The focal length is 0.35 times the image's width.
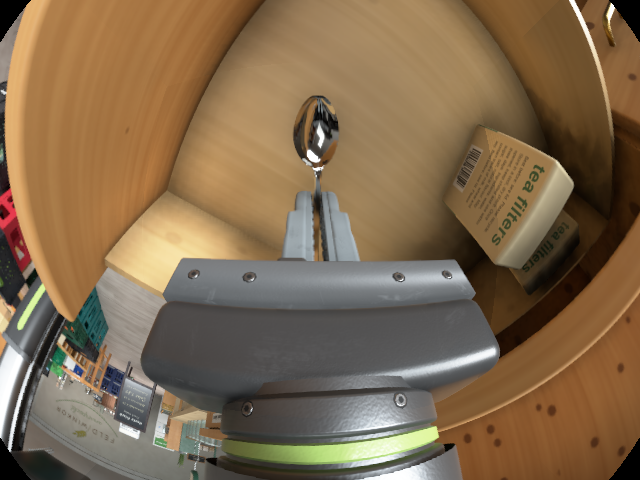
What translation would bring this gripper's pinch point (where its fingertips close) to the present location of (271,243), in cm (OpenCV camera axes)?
(-4.8, 3.0, 7.5)

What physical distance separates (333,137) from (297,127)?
2.4cm

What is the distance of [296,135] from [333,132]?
23 mm

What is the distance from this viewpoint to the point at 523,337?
0.334 meters

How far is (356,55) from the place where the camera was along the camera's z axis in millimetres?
130

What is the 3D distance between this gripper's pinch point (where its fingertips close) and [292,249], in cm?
6.7

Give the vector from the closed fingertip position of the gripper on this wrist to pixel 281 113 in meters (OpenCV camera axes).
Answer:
(-0.027, -0.073, -0.004)

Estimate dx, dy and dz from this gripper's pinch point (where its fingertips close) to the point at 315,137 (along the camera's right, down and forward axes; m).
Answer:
(0.000, -0.038, -0.029)

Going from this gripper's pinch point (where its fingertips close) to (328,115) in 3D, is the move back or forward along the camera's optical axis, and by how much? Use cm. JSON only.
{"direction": "back", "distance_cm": 3.9}

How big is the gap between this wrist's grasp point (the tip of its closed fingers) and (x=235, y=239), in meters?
0.098

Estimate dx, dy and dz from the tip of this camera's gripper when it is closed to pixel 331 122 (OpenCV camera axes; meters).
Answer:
(0.010, -0.045, -0.036)

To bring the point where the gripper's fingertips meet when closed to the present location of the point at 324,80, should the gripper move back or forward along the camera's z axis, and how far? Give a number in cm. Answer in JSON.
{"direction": "back", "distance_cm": 1.9}

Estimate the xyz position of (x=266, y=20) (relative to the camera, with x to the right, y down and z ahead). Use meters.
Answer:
(-0.040, -0.163, 0.109)

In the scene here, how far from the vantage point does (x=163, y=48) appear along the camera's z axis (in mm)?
61

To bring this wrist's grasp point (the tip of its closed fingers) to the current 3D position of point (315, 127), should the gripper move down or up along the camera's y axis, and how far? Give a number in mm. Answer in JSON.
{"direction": "up", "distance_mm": 43}

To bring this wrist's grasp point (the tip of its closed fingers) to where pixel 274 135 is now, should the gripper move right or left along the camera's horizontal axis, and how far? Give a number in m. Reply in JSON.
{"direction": "left", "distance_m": 0.034}

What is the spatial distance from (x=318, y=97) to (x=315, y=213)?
7.8cm

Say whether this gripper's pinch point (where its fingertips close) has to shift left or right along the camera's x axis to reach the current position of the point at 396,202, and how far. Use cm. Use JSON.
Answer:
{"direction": "right", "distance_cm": 7.8}

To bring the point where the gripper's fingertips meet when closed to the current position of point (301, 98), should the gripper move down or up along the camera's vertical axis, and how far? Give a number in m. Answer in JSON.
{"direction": "up", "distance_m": 0.083}

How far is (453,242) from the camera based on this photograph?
24.6cm
